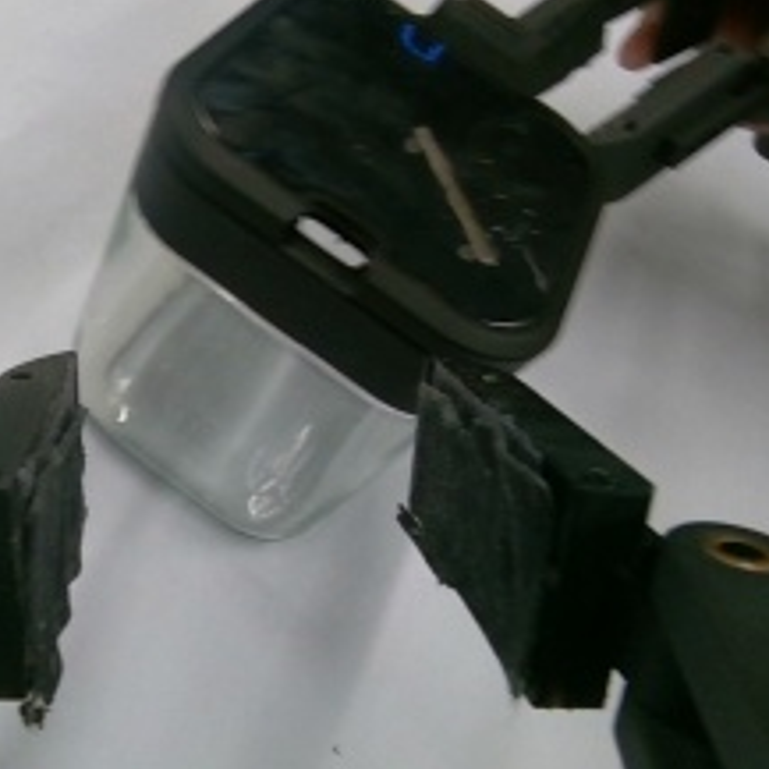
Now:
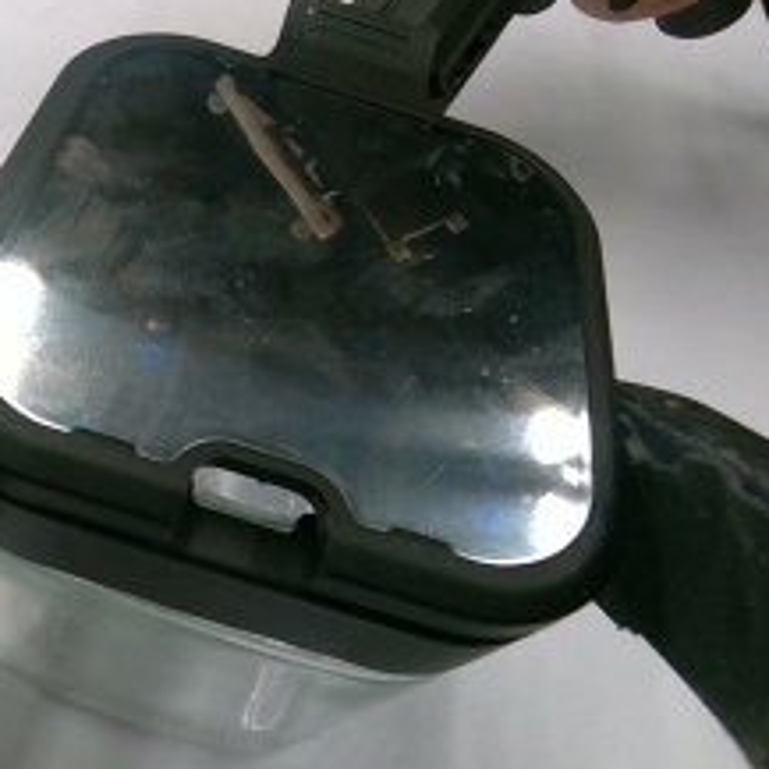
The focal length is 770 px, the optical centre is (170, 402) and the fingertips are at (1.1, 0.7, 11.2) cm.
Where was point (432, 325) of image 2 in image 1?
[476, 195]
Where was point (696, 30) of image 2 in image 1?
out of view
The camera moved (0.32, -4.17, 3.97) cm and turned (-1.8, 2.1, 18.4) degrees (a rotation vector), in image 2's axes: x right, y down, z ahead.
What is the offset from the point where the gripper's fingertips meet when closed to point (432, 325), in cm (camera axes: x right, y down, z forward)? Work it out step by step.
Same point in image 1: (476, 195)
Lens distortion: small
Without the rotation = (476, 195) rotated by (1.8, -2.1, -18.4) degrees = (363, 90)
Disparity in y = 90 - 325 = -235 px
Pixels from centre = 90 - 402 = -312 px
Depth = (focal length × move down - pixels from centre × move ahead) / disparity = (770 × (-4.17) - (-312) × 3.97) / (-235) = (-3210.9 - (-1238.64)) / (-235) = -1972.26 / (-235) = 8.4 cm
Right of the camera = (x - centre x) × depth / focal length = (432 - 170) × 8.4 / 770 = 2.9 cm
Down from the camera = (y - centre y) × depth / focal length = (325 - 402) × 8.4 / 770 = -0.8 cm
Offset = (right, down, depth) - fingertips = (2.9, -0.8, 8.4) - (1.1, 0.7, 11.2) = (1.8, -1.5, -2.8) cm
Between the fingers? no
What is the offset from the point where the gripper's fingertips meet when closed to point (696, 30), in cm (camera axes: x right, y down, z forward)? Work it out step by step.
Same point in image 1: out of view, so can't triangulate
Depth ≈ 21.6 cm
Right of the camera ≈ 15.0 cm
Down from the camera ≈ -10.6 cm
Offset = (right, down, depth) - fingertips = (15.0, -10.6, 21.6) - (1.1, 0.7, 11.2) = (13.9, -11.3, 10.4) cm
Between the fingers? no
